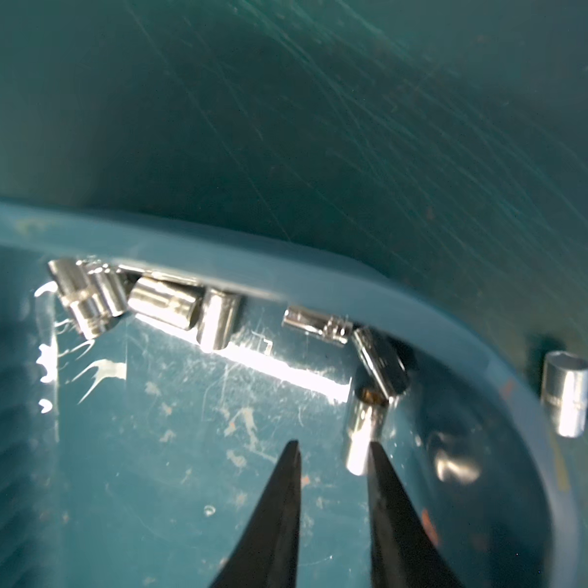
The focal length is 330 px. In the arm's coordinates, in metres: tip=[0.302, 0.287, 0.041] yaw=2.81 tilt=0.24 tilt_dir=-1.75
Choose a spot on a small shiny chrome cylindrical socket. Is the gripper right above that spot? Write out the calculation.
Small shiny chrome cylindrical socket: at (365, 428)
Spot straight below the gripper: (328, 418)
Offset right in the picture ≈ 0.012 m
Offset up in the picture ≈ 0.002 m
Picture right, in the arm's axes = (cos(yaw), sin(yaw)) = (cos(2.81), sin(2.81)) = (-0.946, 0.326)
Picture up, in the arm's axes = (-sin(yaw), cos(yaw)) = (-0.326, -0.946)
Move = offset right · picture right + offset up · picture up = 0.012 · (-0.946, 0.326) + 0.002 · (-0.326, -0.946) = (-0.012, 0.002) m
Target = tip + move = (0.302, 0.287) + (-0.012, 0.002) = (0.290, 0.289) m
Distance to move = √((-0.012)² + 0.002²) = 0.012 m
Lined up (within 0.02 m)? 0.012 < 0.02, so yes
